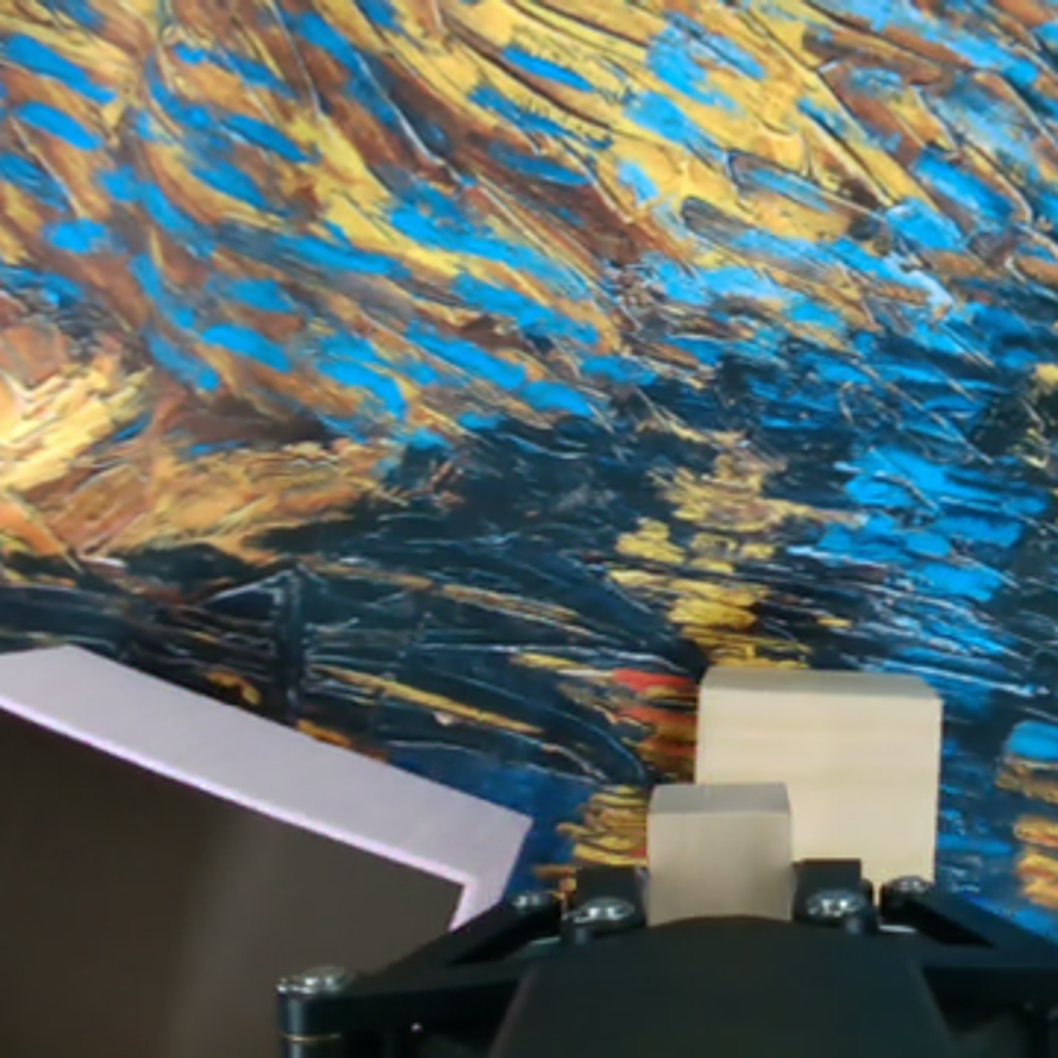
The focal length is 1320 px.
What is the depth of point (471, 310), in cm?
38.9
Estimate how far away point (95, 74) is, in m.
0.39
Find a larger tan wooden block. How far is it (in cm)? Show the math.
Location: (824, 733)
Edge pixels: (698, 769), (936, 781)
Size in pixels = √((936 - 698)² + (781 - 769)²) = 238 px
Real size ≈ 5.9 cm
Depth = focal length × real size / size in pixels = 1320 × 5.9 / 238 = 32.7 cm
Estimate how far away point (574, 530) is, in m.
0.39
